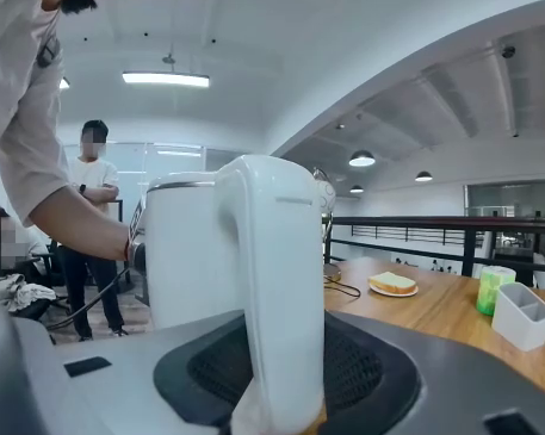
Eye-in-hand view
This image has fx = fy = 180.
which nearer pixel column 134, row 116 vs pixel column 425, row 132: pixel column 134, row 116
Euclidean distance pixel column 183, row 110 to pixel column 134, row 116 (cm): 97
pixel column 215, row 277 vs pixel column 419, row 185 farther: pixel column 419, row 185
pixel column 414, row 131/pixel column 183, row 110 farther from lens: pixel column 414, row 131
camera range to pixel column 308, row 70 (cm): 206
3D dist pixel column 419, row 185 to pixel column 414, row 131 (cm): 216
